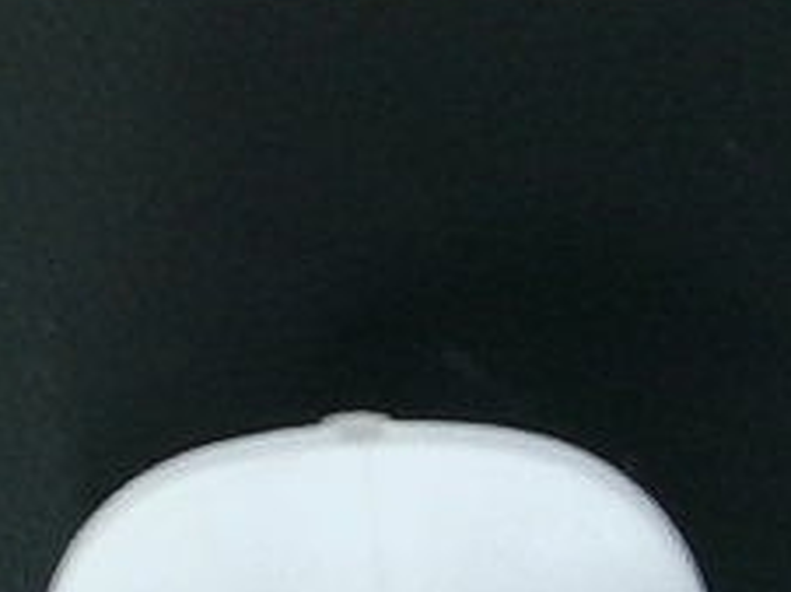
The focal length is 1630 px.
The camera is sixteen centimetres above the tabletop.
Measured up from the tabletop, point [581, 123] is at zero centimetres.
